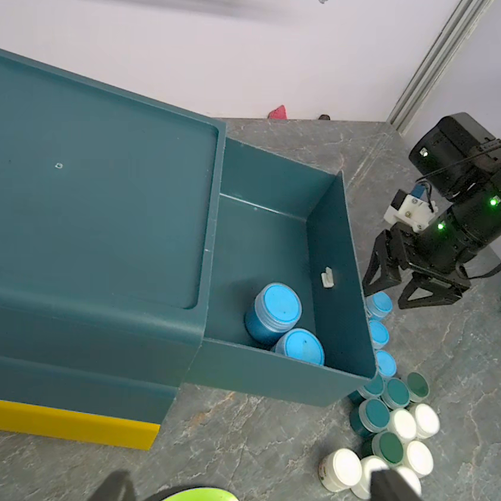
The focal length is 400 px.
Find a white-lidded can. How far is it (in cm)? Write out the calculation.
Pixel: (339, 470)
Edges: (320, 478), (360, 461)
Apparent size = √((360 − 320)² + (478 − 461)²) = 43 px
True size ≈ 4.4 cm
Depth = focal length × true size ÷ apparent size = 400 × 4.4 ÷ 43 = 40.9 cm
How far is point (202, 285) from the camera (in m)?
0.24
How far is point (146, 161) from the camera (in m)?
0.28
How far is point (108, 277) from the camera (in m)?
0.22
